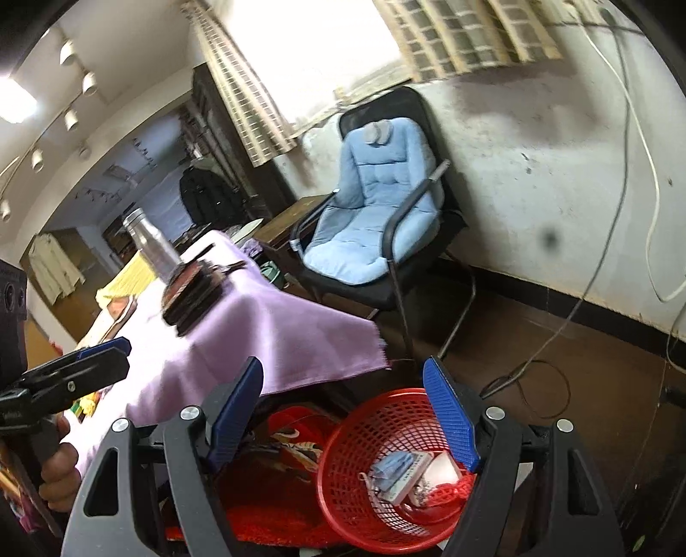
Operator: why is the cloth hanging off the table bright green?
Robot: it's actually light purple.
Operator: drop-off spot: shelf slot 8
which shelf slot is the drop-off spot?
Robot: the drop-off spot is shelf slot 8.
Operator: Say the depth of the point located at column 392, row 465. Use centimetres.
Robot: About 32.7 cm
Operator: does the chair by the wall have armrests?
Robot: yes, it has an armrest on each side.
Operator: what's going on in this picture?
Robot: it's a tilted view of a cluttered room with a padded chair by the wall, a table covered with a cloth, and a plastic basket held near the gripper's jaws.
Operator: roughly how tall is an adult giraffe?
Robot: an adult giraffe is usually around 4.5 to 5.5 meters tall.
